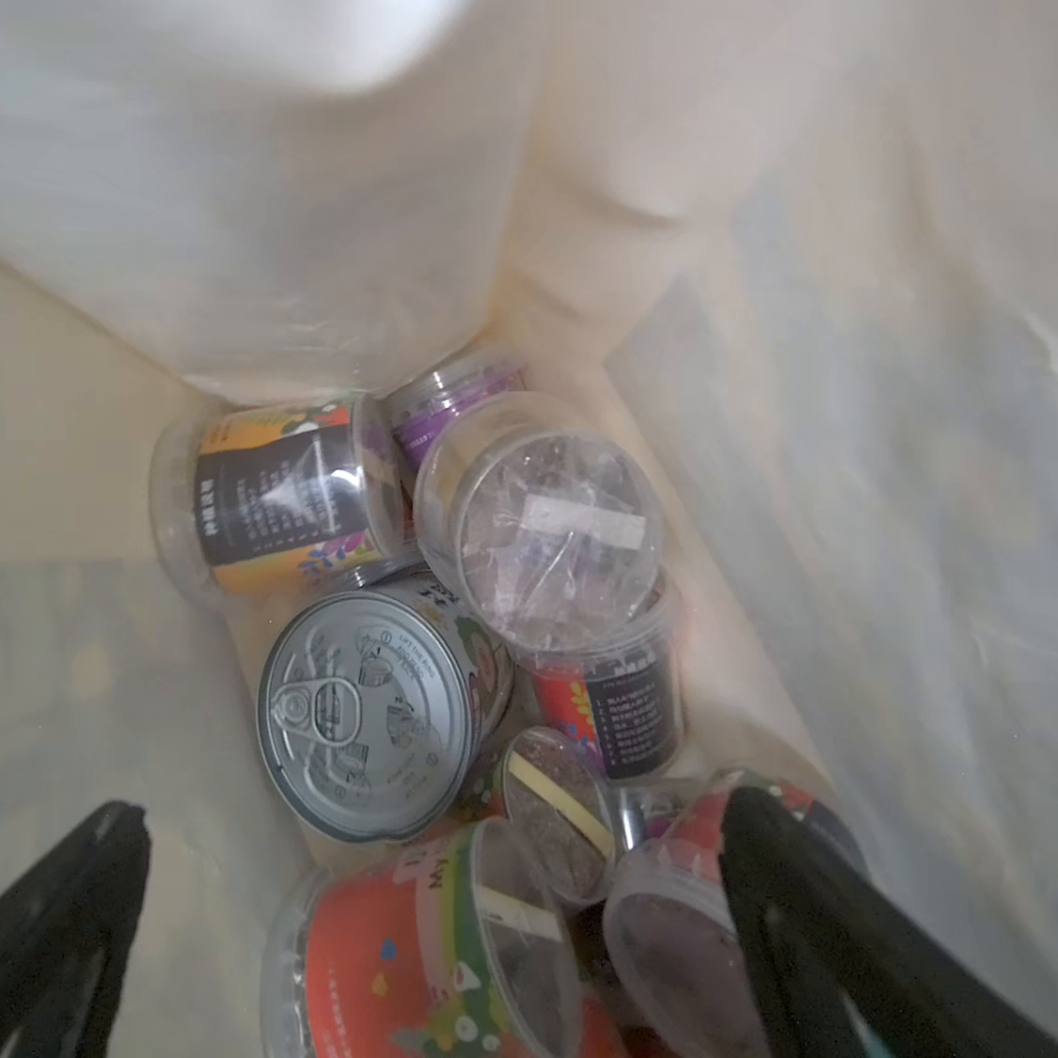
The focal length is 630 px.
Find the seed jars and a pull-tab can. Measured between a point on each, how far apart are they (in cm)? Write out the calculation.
Seed jars: pixel (539, 514), depth ≈ 19.5 cm
Pull-tab can: pixel (365, 712), depth ≈ 20.9 cm
Gap across the image ≈ 8.3 cm
Depth gap = 20.9 - 19.5 = 1.4 cm
Straight-line distance = √(gap across the image² + depth gap²) = √(8.3² + 1.4²) = 8.4 cm
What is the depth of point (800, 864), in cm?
7.7
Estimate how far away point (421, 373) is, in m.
0.225
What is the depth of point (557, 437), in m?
0.196
